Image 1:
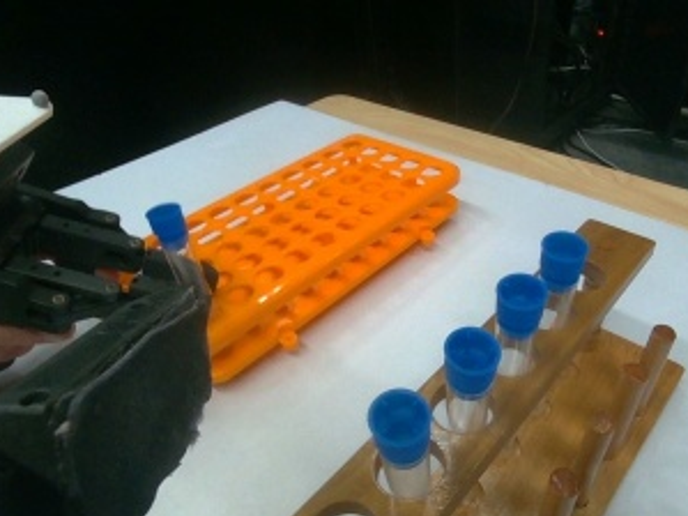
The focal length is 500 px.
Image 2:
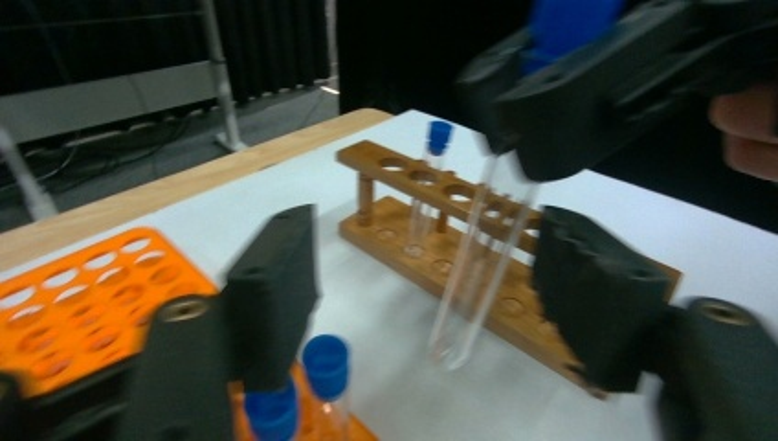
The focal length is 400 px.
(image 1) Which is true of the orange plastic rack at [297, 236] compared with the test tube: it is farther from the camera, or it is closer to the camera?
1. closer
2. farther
2
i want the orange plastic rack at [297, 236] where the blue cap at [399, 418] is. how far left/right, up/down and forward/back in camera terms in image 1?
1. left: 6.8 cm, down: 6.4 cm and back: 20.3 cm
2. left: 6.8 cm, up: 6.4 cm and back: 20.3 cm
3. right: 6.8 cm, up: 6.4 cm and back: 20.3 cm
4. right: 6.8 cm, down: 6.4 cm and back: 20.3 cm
4
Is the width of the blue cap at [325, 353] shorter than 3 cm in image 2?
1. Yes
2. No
1
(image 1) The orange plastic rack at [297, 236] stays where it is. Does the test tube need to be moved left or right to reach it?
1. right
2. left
2
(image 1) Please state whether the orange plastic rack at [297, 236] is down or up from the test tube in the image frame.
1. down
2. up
2
